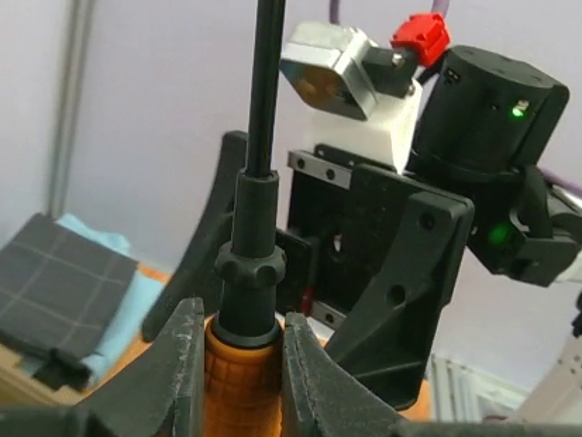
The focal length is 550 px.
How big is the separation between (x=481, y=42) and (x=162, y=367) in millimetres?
764

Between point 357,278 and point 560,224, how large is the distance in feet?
0.506

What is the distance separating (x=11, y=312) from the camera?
2.234 ft

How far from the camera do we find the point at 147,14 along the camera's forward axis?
0.806 metres

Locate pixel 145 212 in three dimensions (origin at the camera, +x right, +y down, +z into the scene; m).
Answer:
(-0.257, -0.011, 0.960)

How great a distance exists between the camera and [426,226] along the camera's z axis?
0.238 m

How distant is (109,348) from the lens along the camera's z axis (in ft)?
2.363

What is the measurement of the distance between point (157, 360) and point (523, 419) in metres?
0.634

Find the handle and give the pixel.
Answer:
(240, 433)

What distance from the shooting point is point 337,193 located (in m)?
0.296

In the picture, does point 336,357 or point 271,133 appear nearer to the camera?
point 271,133

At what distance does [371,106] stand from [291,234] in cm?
8.1

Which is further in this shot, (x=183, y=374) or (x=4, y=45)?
(x=4, y=45)

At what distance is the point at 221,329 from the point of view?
0.405 ft

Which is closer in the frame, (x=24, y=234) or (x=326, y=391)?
(x=326, y=391)

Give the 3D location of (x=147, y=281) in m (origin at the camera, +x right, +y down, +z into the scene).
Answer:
(-0.231, 0.101, 0.867)

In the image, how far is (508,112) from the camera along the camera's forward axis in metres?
0.300

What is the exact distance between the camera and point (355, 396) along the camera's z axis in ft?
0.284
